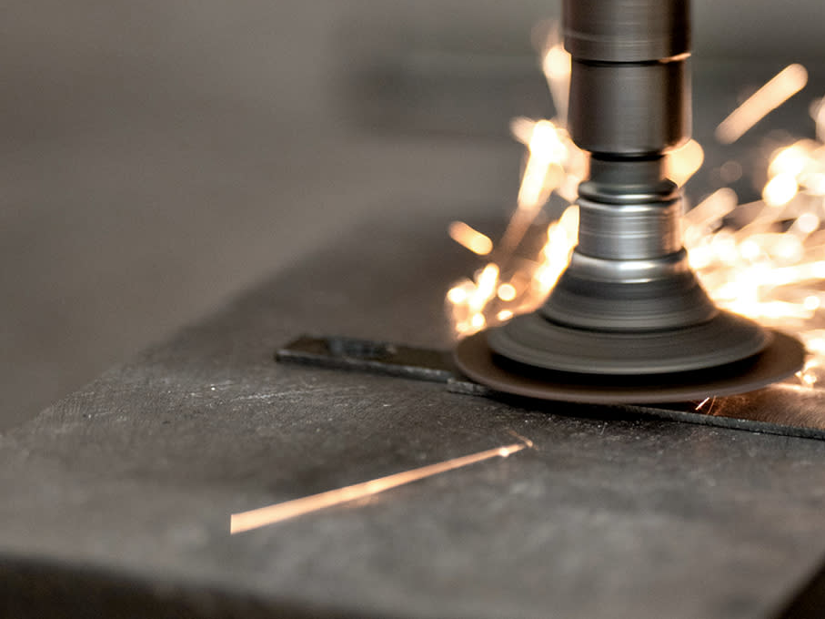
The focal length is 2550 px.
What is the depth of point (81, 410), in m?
0.367
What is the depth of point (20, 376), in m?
0.576
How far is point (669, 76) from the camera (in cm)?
37.1
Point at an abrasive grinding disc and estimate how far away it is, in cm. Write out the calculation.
Location: (628, 386)
Edge pixels: (469, 378), (800, 368)
Size in pixels = sqrt((800 - 469)^2 + (378 - 368)^2) = 331 px
True size ≈ 4.8 cm
Distance from the camera = focal length * true size / size in pixels = 2550 * 4.8 / 331 = 37.0 cm
